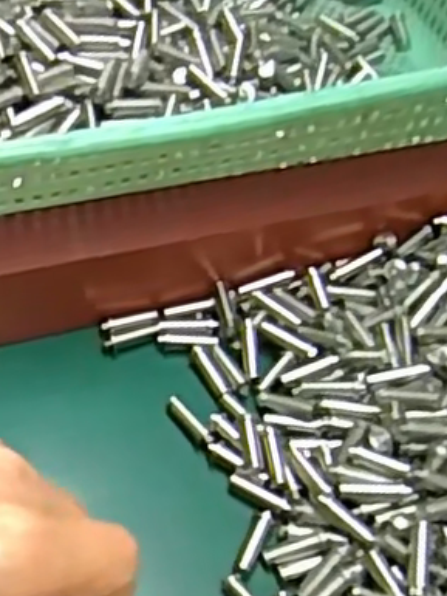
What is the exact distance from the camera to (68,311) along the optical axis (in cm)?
32.6

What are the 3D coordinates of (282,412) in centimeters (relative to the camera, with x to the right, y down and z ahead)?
(1.9, 3.8, 31.2)

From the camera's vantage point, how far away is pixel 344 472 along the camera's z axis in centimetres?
28.9

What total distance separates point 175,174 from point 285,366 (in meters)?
0.076

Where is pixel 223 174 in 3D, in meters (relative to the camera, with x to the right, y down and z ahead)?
(0.000, -0.044, 0.334)

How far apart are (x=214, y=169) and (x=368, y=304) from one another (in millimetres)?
75

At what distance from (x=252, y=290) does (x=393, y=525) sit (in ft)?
0.337

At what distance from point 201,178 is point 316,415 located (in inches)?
3.63

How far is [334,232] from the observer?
1.172ft

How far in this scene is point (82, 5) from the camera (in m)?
0.363

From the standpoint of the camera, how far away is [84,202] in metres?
0.318

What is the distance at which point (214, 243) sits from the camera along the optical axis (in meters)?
0.347

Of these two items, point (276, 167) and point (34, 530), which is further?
point (276, 167)

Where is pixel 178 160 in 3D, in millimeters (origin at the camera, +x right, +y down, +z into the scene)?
(-16, -47, 319)

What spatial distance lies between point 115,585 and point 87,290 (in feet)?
0.428

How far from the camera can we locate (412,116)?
13.70 inches

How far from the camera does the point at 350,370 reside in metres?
0.323

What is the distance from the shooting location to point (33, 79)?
0.342 meters

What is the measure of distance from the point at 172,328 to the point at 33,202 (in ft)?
0.216
